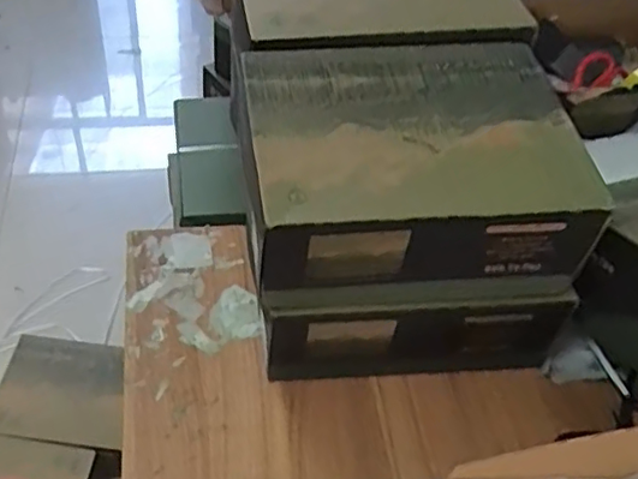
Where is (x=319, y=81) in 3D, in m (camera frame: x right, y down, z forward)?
(-0.002, -0.167, 0.760)

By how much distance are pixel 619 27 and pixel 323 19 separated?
642mm

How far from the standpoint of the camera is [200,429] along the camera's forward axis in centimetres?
75.2

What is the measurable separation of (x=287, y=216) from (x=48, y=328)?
125.7cm

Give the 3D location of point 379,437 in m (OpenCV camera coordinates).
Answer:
(0.063, 0.211, 0.743)

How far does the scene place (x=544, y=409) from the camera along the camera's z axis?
802 millimetres

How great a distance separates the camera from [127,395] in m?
0.77

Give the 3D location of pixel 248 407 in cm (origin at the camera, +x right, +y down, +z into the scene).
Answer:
(-8.0, 19.0, 77.4)

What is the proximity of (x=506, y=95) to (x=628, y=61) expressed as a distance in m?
0.57

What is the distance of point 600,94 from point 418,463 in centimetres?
59.2

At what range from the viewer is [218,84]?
1608 millimetres

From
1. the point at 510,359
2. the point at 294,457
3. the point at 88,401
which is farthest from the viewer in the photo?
the point at 88,401

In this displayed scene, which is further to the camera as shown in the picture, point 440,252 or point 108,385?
point 108,385

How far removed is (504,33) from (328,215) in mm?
354

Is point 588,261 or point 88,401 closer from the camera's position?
point 588,261

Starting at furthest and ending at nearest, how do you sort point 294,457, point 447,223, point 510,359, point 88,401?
point 88,401, point 510,359, point 294,457, point 447,223

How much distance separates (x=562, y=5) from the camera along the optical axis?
125.8 cm

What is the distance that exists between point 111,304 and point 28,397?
15.52 inches

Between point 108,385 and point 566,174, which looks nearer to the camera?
point 566,174

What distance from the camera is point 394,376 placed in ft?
2.68

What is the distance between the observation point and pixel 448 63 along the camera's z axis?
80.9 centimetres

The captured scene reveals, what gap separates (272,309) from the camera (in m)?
0.70

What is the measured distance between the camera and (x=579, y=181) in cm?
68.7
